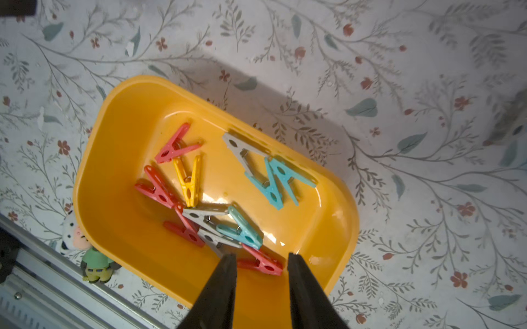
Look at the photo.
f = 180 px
Sideways adjustment for the pink clothespin at (x=171, y=151)? Answer: 10.6 centimeters to the left
The pink clothespin at (x=171, y=151) relative to the end effector axis, up/down, as seen from the wrist camera? Answer: 0.2 centimeters up
What lateral offset separates the yellow clothespin at (x=189, y=182) from the gripper's fingertips? Answer: 8.6 centimeters to the left
which way to nudge the arm for the teal-blue clothespin at (x=247, y=237), left or right Answer: left
Can you confirm the jaws are lined up with the teal clothespin at (x=269, y=191) to within 1.7 centimeters? Write 1 for yes and 0 for no. Answer: 0
How far away along the pointing direction is the yellow clothespin at (x=189, y=182) from the gripper fingertips? Answer: 12.0 centimeters
What forward distance along the gripper's axis separates the fingertips from the teal-blue clothespin at (x=247, y=237)? Answer: 9.6 centimeters
